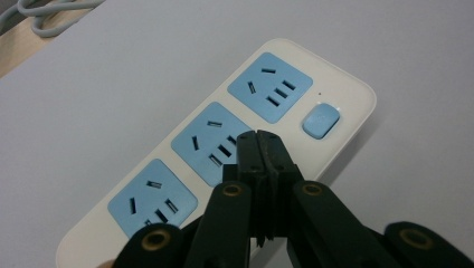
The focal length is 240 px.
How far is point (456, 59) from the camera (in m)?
0.157
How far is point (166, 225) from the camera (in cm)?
6.2
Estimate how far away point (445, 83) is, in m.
0.151
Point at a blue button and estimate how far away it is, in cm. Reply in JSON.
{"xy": [321, 120], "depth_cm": 11.9}
